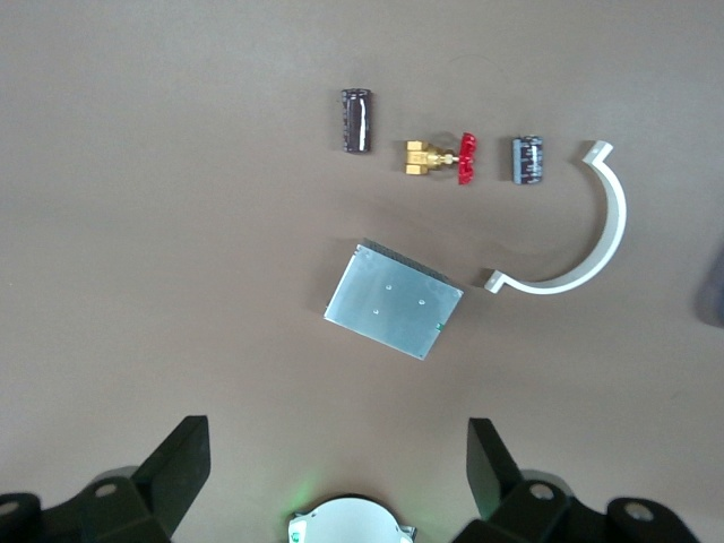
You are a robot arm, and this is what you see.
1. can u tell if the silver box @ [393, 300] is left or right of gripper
right
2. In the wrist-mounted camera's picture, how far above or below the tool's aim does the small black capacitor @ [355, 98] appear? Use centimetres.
22 centimeters up
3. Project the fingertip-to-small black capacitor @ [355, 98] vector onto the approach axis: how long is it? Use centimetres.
approximately 30 centimeters
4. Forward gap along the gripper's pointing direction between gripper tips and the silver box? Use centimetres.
approximately 33 centimeters
